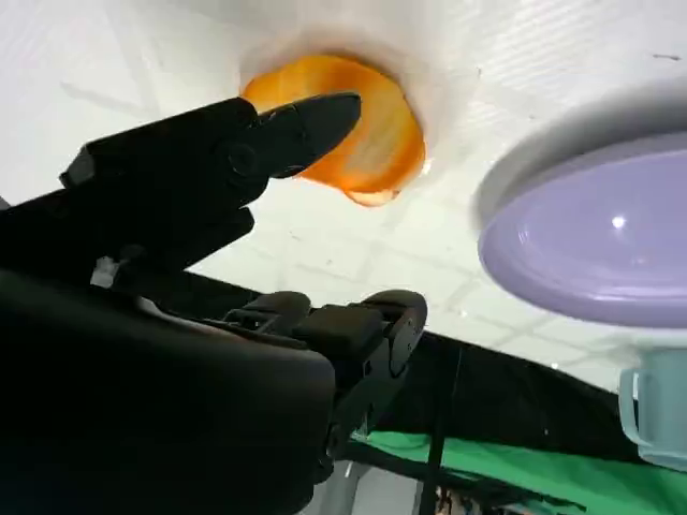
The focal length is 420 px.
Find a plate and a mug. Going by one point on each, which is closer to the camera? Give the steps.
Plate: at (602, 236), depth ≈ 26.6 cm
Mug: at (654, 414), depth ≈ 37.6 cm
Compare the depths: 26.6 < 37.6
Closer to the camera: plate
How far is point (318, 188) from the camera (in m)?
0.30
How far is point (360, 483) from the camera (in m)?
1.38
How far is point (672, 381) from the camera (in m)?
0.38
